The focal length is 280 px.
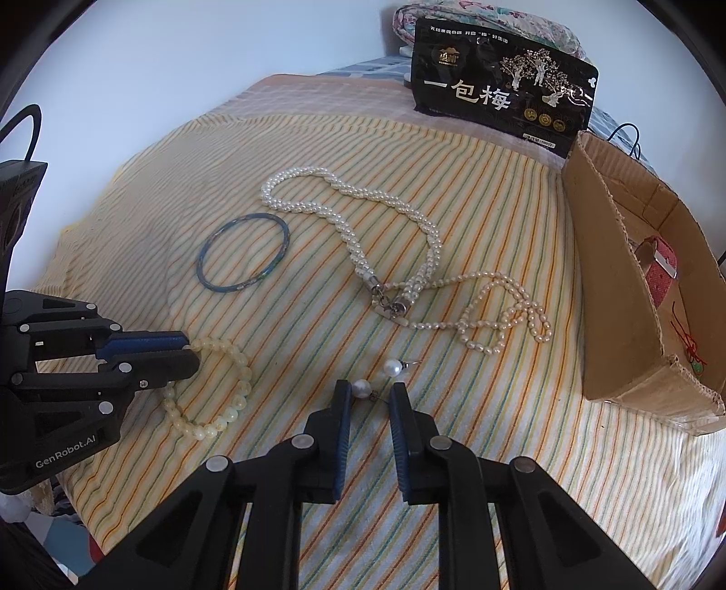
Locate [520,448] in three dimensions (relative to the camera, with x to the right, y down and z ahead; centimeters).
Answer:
(7.3, 6.2, 10.7)

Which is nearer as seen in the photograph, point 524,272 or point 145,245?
point 524,272

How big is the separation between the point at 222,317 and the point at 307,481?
0.12 m

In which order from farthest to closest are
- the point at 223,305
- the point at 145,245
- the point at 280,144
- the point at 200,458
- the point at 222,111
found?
1. the point at 222,111
2. the point at 280,144
3. the point at 145,245
4. the point at 223,305
5. the point at 200,458

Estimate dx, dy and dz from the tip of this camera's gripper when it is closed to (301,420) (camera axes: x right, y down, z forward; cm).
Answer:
(-3.0, 1.2, -0.9)

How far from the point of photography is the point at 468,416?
0.385ft

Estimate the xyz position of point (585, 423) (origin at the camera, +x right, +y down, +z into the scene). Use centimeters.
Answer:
(11.8, 5.7, 10.7)

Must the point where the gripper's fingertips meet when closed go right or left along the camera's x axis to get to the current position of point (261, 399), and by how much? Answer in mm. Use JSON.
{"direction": "left", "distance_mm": 52}

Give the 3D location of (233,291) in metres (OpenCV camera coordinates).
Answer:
(-0.081, -0.016, 0.157)

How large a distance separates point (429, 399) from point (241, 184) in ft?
0.75

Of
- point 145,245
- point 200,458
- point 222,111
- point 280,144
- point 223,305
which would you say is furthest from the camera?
point 222,111

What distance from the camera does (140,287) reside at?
0.543 ft

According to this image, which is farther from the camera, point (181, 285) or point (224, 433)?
point (181, 285)

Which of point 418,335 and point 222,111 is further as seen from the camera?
point 222,111

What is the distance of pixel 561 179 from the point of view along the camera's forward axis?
21.6 centimetres

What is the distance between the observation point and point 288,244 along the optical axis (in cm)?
17.2

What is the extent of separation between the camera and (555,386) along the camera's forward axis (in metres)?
0.12

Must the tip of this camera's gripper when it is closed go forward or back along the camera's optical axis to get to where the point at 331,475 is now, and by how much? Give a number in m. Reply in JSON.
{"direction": "back", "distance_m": 0.061}

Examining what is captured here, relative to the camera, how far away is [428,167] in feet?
0.70

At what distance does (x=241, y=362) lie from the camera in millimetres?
135

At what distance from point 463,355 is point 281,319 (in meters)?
0.10

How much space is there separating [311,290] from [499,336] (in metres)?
0.10

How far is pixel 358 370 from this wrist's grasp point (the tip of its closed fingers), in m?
0.01

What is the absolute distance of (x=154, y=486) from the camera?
98mm

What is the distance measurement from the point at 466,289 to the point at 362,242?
0.227 feet

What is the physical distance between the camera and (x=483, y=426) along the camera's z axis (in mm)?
114

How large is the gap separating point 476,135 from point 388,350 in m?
0.28
